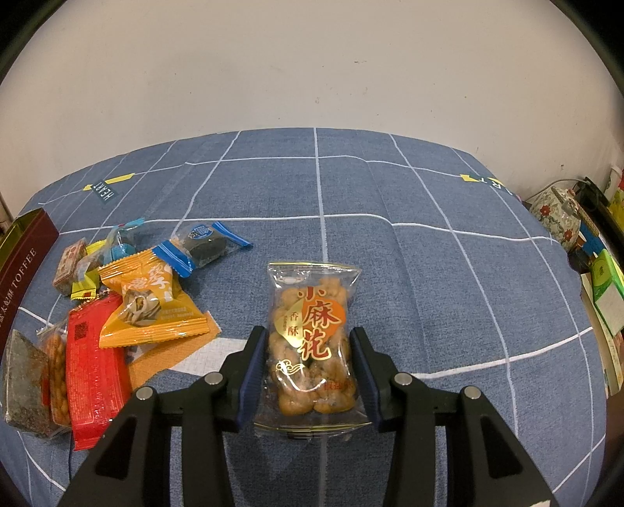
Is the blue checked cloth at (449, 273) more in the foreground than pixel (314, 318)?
No
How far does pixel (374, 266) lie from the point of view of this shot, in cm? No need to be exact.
16 cm
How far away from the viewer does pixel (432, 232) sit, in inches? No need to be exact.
7 in
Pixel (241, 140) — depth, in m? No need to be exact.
0.32 m
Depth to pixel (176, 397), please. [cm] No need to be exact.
7 cm
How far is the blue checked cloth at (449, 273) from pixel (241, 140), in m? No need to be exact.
0.33 m
